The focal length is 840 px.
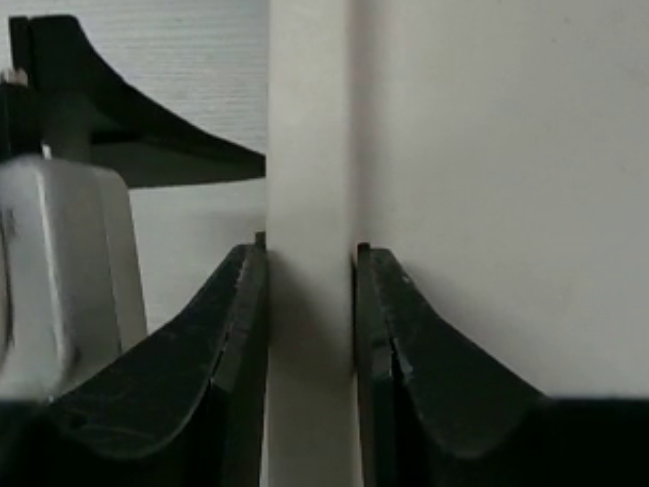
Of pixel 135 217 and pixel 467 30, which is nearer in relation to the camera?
pixel 467 30

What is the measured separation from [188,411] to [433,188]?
0.081 m

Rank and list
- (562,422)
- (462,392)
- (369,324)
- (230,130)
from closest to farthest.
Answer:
(562,422)
(462,392)
(369,324)
(230,130)

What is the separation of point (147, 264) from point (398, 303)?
303mm

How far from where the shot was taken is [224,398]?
0.270 ft

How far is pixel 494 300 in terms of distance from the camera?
147 millimetres

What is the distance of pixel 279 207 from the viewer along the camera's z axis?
0.143 metres

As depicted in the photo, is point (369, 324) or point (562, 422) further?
point (369, 324)

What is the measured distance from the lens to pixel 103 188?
0.494 feet

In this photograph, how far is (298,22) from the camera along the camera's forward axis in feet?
0.468

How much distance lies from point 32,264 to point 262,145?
0.264 meters

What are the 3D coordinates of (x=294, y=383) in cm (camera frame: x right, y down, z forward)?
(-0.5, 2.2, 13.9)

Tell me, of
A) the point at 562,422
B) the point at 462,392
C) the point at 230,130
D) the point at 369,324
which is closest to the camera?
the point at 562,422

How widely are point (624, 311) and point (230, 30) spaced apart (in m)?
0.292

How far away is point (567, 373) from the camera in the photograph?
146 millimetres

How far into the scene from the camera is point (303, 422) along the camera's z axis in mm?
139

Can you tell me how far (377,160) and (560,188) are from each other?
0.106 feet

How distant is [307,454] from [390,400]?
59 mm

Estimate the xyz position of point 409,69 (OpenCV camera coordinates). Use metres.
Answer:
(0.015, -0.031, 0.147)

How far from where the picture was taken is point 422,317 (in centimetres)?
10.6

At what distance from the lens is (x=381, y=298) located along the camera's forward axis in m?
0.114

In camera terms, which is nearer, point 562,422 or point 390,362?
point 562,422

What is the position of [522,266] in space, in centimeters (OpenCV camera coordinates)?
(3.4, 0.4, 14.7)
